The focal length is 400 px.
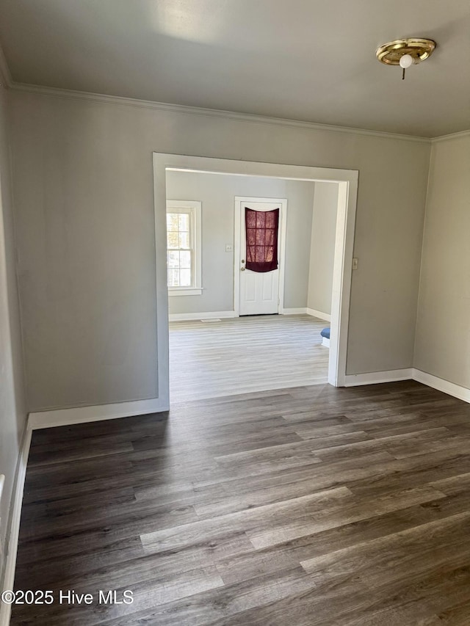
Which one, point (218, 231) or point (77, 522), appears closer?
point (77, 522)

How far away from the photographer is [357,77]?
2.45 meters

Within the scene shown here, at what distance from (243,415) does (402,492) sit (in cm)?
138

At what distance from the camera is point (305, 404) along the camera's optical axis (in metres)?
3.64

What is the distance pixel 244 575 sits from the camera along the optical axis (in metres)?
1.77

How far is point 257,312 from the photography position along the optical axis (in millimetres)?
7785

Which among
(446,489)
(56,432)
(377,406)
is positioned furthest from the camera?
(377,406)

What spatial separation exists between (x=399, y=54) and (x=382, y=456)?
2.44 m

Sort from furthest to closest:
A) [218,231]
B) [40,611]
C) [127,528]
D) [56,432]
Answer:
[218,231]
[56,432]
[127,528]
[40,611]

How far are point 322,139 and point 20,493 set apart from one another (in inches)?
137

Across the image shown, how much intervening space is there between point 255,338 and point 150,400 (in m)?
2.80

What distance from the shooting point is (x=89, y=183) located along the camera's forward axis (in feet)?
9.77

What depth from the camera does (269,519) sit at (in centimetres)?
214

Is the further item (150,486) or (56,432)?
(56,432)

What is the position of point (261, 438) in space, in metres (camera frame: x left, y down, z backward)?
(-0.20, 0.93, -3.00)

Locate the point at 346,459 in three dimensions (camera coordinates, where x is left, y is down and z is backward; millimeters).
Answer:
(-753, 994, -2730)

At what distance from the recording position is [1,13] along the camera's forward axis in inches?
70.7

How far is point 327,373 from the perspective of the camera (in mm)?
4430

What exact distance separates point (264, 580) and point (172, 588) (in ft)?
1.29

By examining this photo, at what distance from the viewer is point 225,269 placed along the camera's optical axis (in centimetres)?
748

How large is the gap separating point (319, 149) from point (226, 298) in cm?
424

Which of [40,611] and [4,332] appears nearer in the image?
[40,611]

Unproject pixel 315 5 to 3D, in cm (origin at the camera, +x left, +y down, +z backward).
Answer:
(-34, -131, -172)
